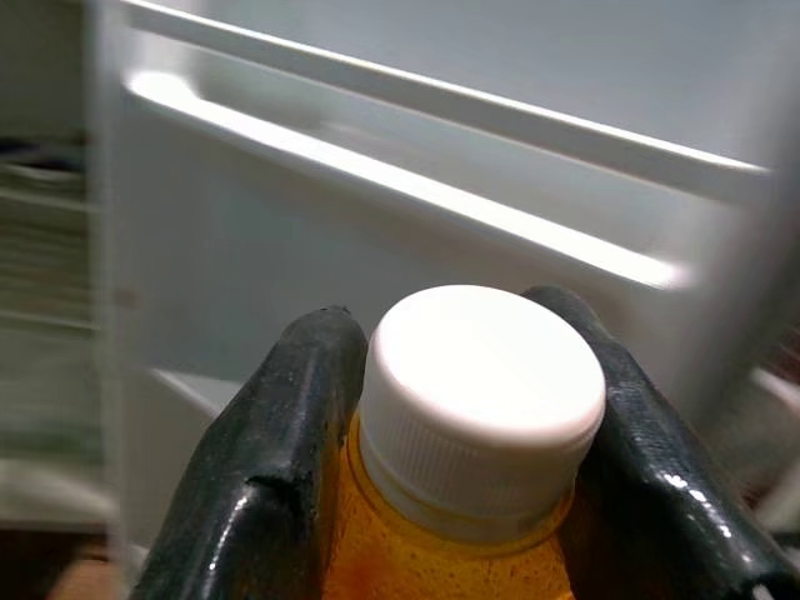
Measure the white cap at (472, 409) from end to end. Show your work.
Physical size ≈ 3.4 cm
Edge pixels: (421, 524), (523, 297)
Apparent size = sqrt((523 - 421)^2 + (524 - 297)^2) = 249 px
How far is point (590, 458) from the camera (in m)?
0.06
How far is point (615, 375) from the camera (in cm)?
6.7
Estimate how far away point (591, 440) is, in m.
0.06
